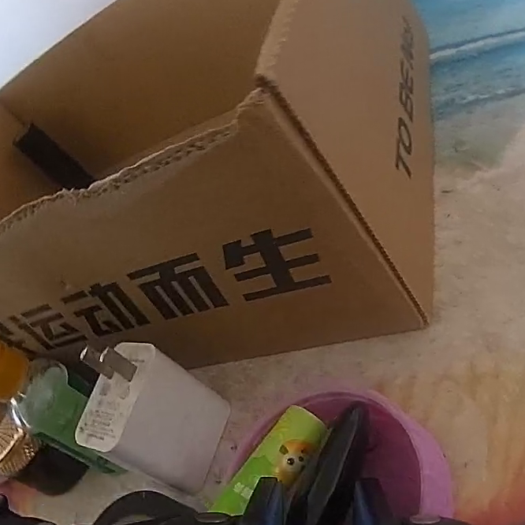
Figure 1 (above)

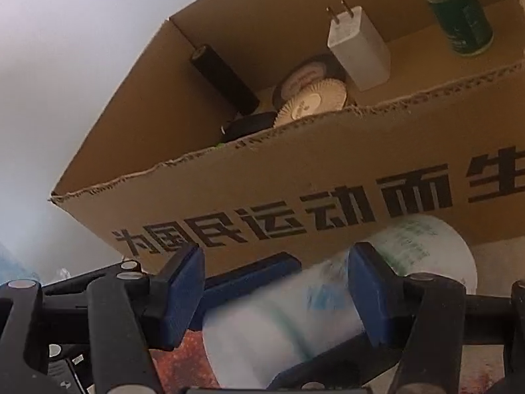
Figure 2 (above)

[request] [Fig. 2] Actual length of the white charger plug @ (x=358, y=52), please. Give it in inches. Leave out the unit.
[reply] 2.6
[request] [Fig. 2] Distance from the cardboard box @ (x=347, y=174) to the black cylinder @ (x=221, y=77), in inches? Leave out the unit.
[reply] 9.8
